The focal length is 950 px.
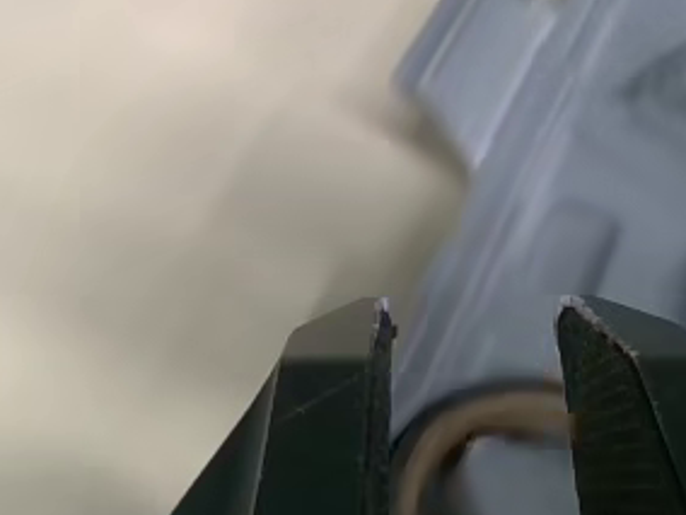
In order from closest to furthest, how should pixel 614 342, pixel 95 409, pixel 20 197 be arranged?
1. pixel 614 342
2. pixel 95 409
3. pixel 20 197

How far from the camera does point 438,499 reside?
13.7cm

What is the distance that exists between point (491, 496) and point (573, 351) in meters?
0.047

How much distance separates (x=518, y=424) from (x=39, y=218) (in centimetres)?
9.4

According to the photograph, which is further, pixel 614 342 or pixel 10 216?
pixel 10 216

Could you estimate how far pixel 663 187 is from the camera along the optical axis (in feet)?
0.565

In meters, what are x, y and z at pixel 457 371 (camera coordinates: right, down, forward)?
(0.018, 0.018, 0.150)

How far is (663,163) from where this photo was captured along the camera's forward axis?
0.575 feet

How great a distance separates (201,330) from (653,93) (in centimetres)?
9.7

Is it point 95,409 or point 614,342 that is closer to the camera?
point 614,342

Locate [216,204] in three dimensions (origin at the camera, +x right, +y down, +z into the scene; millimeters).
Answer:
(-24, -10, 177)

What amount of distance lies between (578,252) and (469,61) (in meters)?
0.038

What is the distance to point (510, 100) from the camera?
168 millimetres

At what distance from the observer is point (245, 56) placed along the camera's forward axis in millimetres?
198

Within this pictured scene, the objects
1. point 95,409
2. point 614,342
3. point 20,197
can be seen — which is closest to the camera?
point 614,342

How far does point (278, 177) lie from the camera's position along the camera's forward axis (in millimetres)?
180

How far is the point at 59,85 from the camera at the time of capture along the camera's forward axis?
0.192m

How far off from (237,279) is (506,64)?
62mm

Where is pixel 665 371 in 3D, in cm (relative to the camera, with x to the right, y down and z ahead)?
(2.6, 0.9, 7.5)

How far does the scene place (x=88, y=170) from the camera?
181 mm

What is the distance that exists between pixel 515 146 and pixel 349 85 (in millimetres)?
42

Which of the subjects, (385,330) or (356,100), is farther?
(356,100)

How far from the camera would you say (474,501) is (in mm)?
137
